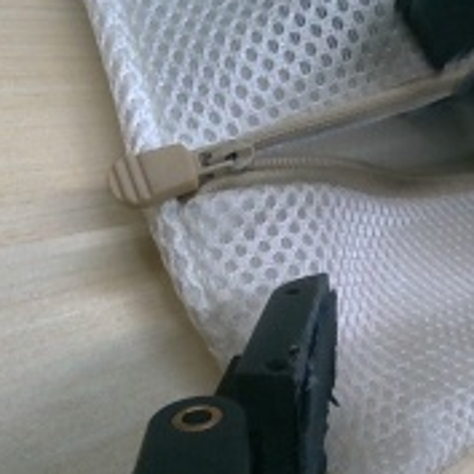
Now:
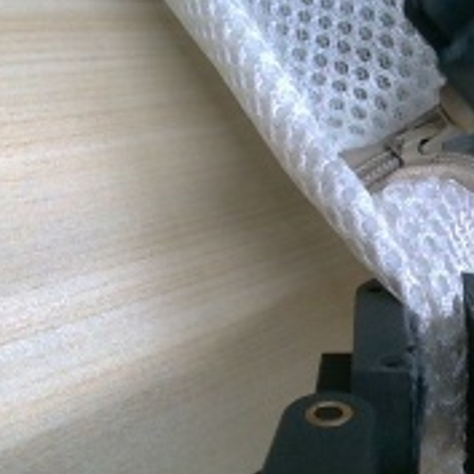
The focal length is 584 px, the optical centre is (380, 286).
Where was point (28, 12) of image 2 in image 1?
out of view
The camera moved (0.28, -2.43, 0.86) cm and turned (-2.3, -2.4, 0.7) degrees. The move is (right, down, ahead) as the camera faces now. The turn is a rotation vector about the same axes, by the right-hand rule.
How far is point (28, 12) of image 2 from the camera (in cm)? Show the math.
Same point in image 1: out of view, so can't triangulate
Estimated depth: about 13.6 cm
